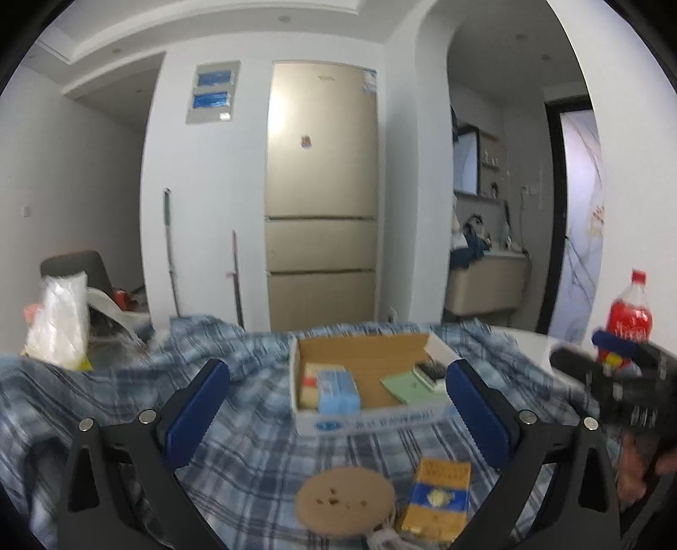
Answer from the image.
In terms of depth, which comes first from the camera: the surface at (148, 209) or the surface at (474, 141)?
the surface at (148, 209)
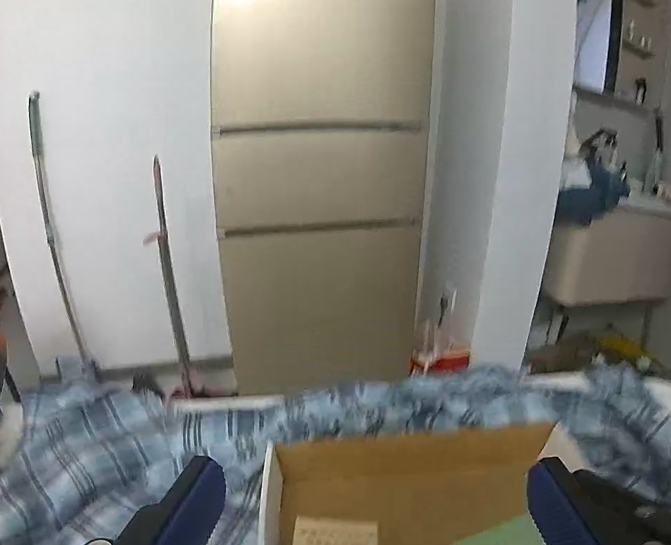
In terms of depth, which comes first from the camera: the surface at (612, 343) or the surface at (101, 120)?
the surface at (101, 120)
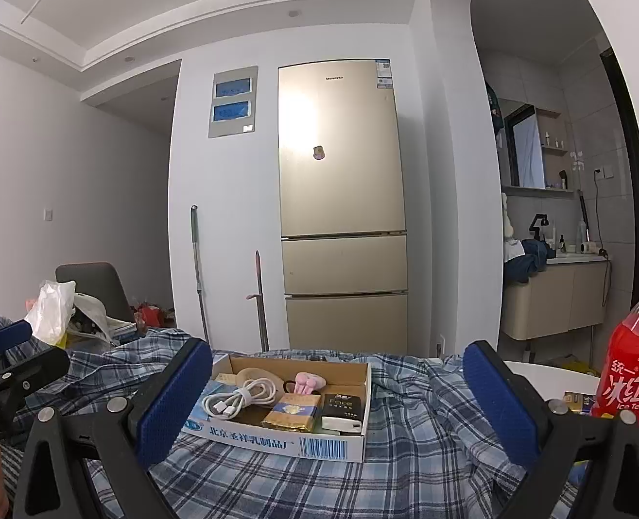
In terms of depth, which comes first from the camera: the surface at (267, 92) or the surface at (347, 76)?
the surface at (347, 76)
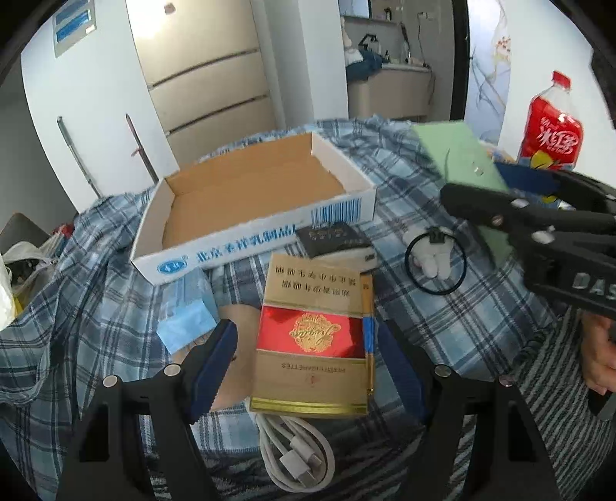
In terms of depth, which comes first from the camera: the surface at (384, 279) or the surface at (387, 400)?
the surface at (387, 400)
